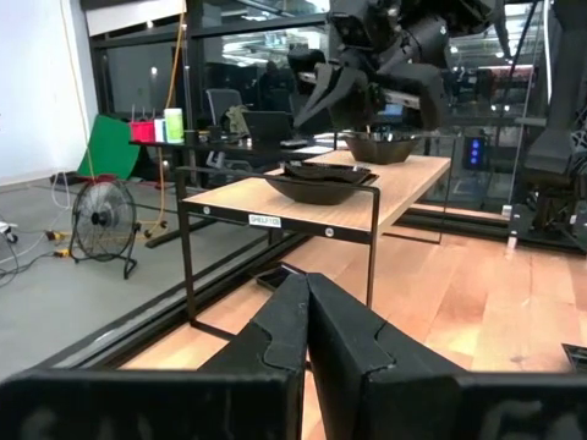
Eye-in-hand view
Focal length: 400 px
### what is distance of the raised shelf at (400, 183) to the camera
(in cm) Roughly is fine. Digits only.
46

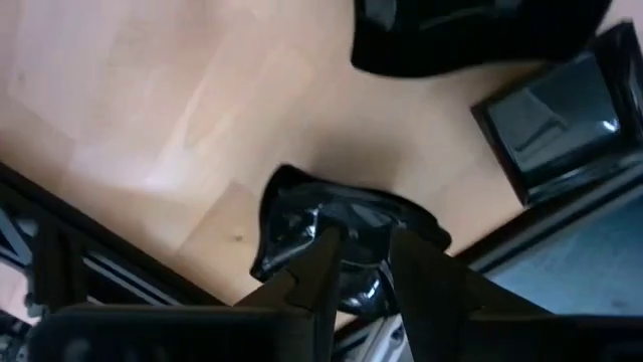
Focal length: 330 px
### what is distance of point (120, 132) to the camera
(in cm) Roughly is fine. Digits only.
20

